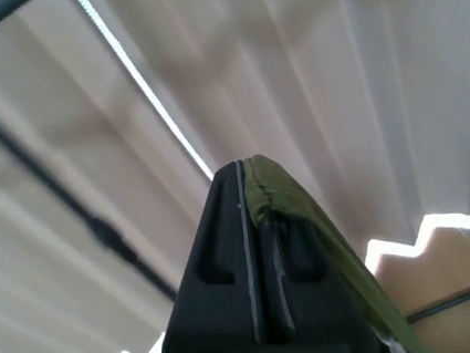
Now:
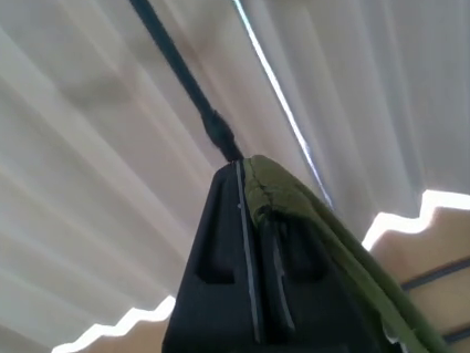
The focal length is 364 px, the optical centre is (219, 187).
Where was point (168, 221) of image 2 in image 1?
[111, 282]
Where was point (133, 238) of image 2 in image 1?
[78, 298]
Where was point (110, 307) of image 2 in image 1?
out of view
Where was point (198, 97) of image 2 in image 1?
[77, 208]
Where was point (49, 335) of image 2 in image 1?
out of view
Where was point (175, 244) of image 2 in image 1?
[122, 301]
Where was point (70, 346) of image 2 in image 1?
out of view
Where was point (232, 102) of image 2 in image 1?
[159, 173]
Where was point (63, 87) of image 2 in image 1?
out of view
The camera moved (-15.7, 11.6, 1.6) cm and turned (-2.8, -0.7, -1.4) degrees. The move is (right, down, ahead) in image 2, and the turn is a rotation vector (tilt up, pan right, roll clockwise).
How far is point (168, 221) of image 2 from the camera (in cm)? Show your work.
Same point in image 1: (111, 282)
Lens distortion: small
Without the rotation = (111, 282) rotated by (2.8, 0.7, 1.4) degrees = (115, 260)
Shift in x = 115 − 168 = -53 px
Pixels from centre = 115 − 219 = -104 px
Depth = (focal length × move right − pixels from centre × move ahead) ÷ shift = (364 × (-15.7) − (-104) × 1.6) ÷ (-53) = (-5714.8 − (-166.4)) ÷ (-53) = -5548.4 ÷ (-53) = 104.7 cm
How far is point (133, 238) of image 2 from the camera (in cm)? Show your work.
Same point in image 1: (78, 298)
Lens distortion: small
Without the rotation = (78, 298) rotated by (2.8, 0.7, 1.4) degrees = (83, 275)
Shift in x = 83 − 133 = -50 px
Pixels from centre = 83 − 219 = -136 px
Depth = (focal length × move right − pixels from centre × move ahead) ÷ shift = (364 × (-15.7) − (-136) × 1.6) ÷ (-50) = (-5714.8 − (-217.6)) ÷ (-50) = -5497.2 ÷ (-50) = 109.9 cm
